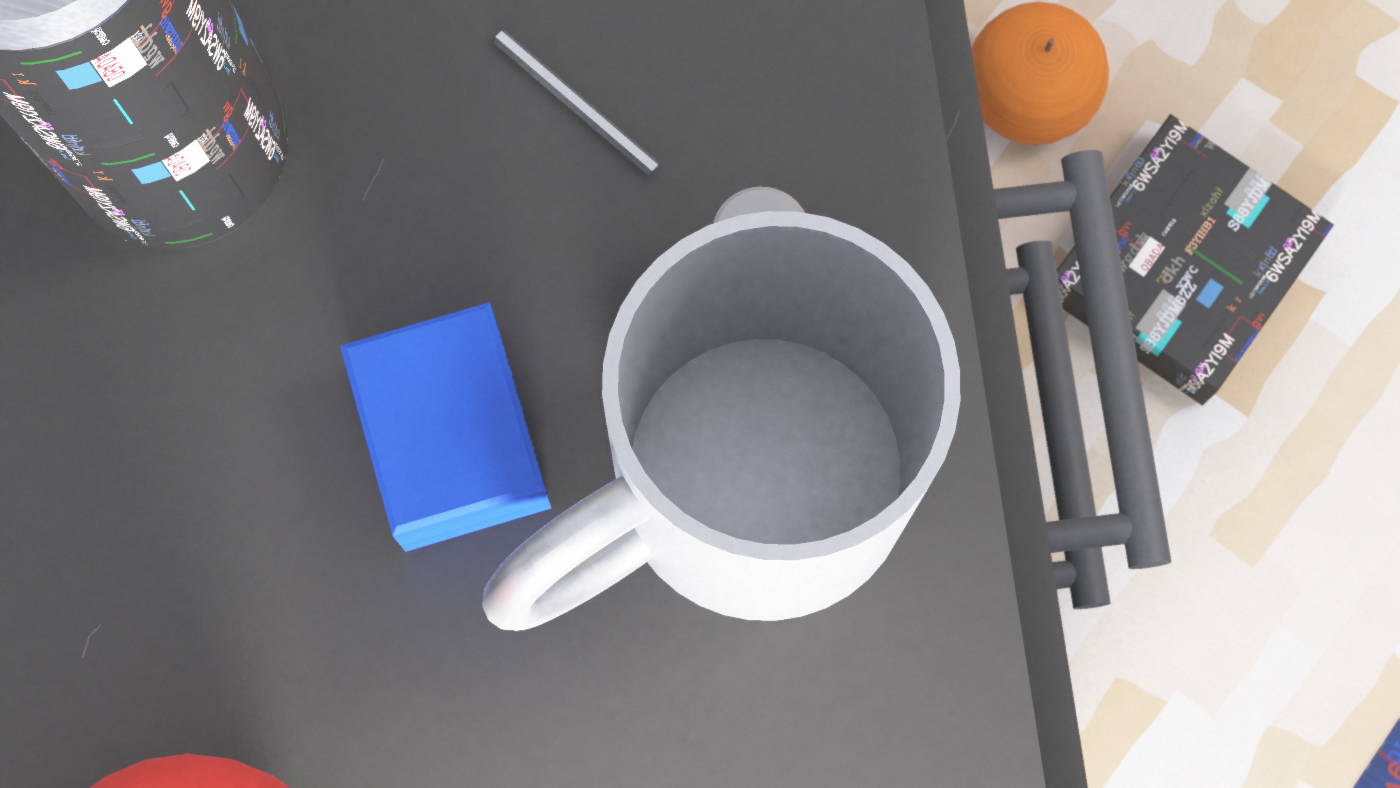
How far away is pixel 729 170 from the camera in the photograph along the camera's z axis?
529mm

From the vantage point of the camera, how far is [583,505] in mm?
428

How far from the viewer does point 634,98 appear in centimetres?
53.2

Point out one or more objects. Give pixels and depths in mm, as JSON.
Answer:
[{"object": "mug", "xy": [754, 426], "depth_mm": 511}, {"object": "block", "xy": [445, 427], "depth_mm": 488}]

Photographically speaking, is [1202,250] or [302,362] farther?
[1202,250]

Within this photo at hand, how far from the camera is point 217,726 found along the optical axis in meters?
0.499

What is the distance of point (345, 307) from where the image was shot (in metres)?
0.521

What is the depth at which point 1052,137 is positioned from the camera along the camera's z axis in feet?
3.084

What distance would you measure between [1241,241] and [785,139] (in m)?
0.452

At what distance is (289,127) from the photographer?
530mm

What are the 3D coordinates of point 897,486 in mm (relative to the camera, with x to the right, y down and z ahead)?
(45, 21, 508)

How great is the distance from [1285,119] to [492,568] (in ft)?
1.903

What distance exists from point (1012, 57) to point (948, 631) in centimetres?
46.7

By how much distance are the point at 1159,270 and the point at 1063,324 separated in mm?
294

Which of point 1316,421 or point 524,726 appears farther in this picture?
point 1316,421

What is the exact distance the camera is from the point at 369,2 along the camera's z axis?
53.7 cm

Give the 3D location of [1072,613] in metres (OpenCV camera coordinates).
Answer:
(0.155, 0.092, 0.926)
